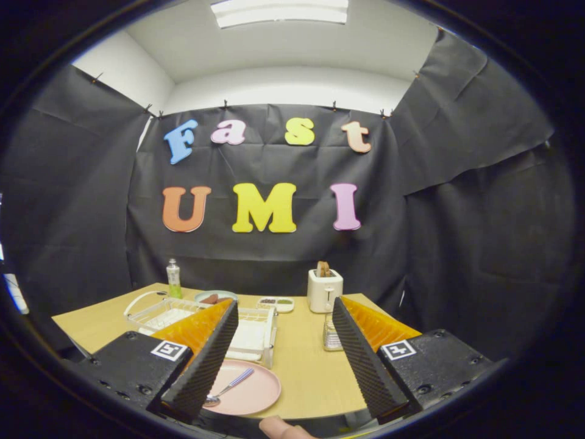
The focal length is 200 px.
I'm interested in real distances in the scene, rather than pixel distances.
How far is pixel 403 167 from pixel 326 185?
0.546m

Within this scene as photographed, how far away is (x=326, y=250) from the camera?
1.033 m

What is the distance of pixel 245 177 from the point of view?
106.6 centimetres

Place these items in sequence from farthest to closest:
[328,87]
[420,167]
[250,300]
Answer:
[328,87] > [420,167] > [250,300]

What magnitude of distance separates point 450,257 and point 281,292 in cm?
87.5

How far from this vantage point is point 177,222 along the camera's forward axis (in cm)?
97.2

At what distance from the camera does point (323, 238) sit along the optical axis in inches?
41.03

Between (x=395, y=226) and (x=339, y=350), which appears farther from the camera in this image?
(x=395, y=226)

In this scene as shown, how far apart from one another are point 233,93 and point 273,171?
3.054 ft

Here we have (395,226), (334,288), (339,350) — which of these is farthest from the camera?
(395,226)

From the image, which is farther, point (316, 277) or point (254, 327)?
point (316, 277)

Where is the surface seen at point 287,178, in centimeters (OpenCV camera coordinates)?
(-2.8, -26.2, 108.9)

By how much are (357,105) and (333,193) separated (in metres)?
0.943

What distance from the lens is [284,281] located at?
3.218 feet

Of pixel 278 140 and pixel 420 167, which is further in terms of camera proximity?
pixel 278 140

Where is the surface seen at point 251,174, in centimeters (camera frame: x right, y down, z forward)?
(-23.1, -29.6, 107.3)

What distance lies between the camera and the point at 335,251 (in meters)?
1.038

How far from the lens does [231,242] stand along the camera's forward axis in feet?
3.255

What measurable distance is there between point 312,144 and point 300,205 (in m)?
0.463

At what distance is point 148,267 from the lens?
889mm

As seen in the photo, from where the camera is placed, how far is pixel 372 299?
0.998 m

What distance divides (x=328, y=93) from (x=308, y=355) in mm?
1837

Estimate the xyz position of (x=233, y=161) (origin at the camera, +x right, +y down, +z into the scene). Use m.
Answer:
(-0.342, -0.394, 1.073)
